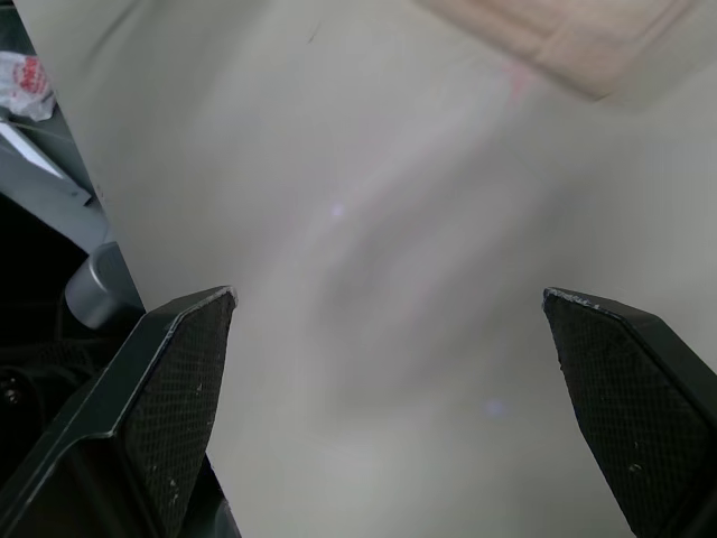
Question: For this photo, is the spot at x=501, y=89 or the spot at x=111, y=291 closer to the camera?
Answer: The spot at x=501, y=89.

Question: Tell me if the spot at x=353, y=312 is nearer to the camera than 80 mm. Return a boolean.
Answer: False

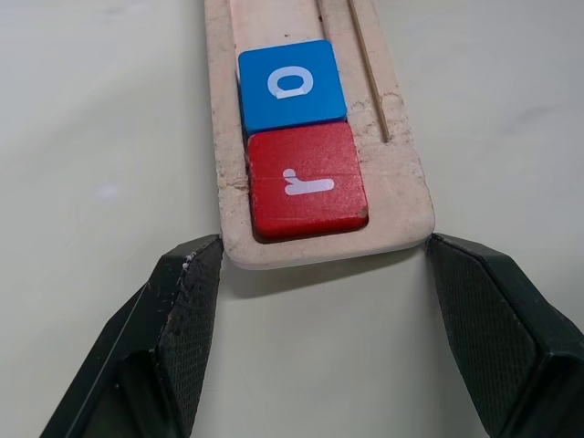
Question: For this photo, is the spot at x=569, y=335 or the spot at x=246, y=234 closer to the camera?
Answer: The spot at x=569, y=335.

Question: Tell me if the spot at x=526, y=421 is nearer to the camera than 100 mm. Return a boolean.
Answer: True

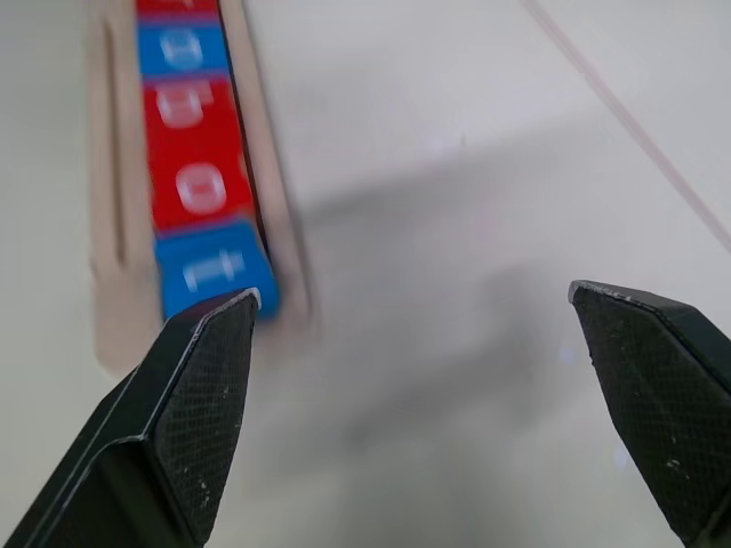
Question: For this photo, is the spot at x=383, y=184 or the spot at x=208, y=444 closer to the camera?
Answer: The spot at x=208, y=444.

Question: Tell me if the spot at x=337, y=264 is nearer to the camera than 80 mm. Return a boolean.
Answer: False

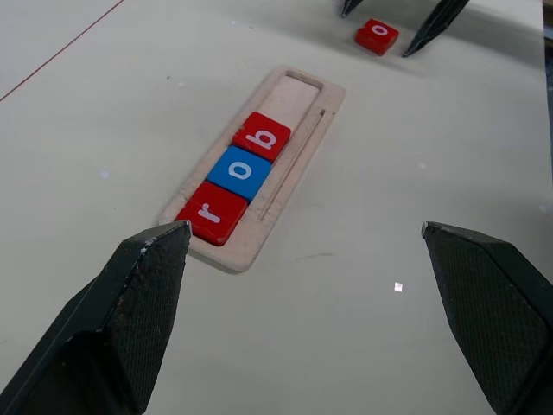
Question: For this photo, is the spot at x=475, y=369 or the spot at x=242, y=196 closer to the camera?
Answer: The spot at x=475, y=369.

Question: Tell me if the spot at x=371, y=330 is nearer to the camera than 70 mm. Return a boolean.
Answer: False

